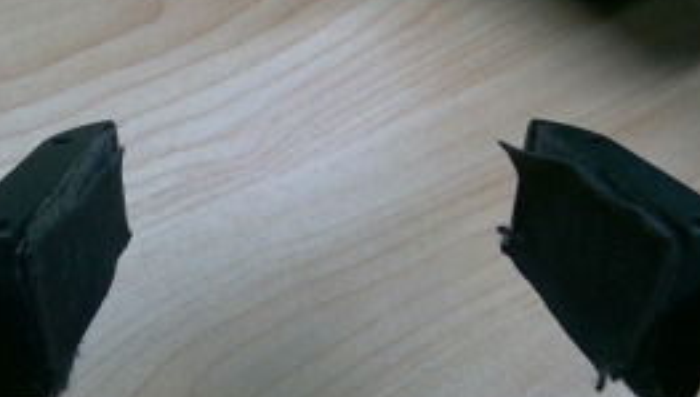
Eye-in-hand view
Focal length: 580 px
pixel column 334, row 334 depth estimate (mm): 146
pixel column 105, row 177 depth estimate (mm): 92
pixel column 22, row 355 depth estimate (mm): 72
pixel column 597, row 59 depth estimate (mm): 220
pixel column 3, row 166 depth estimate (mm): 149
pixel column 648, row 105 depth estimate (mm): 213
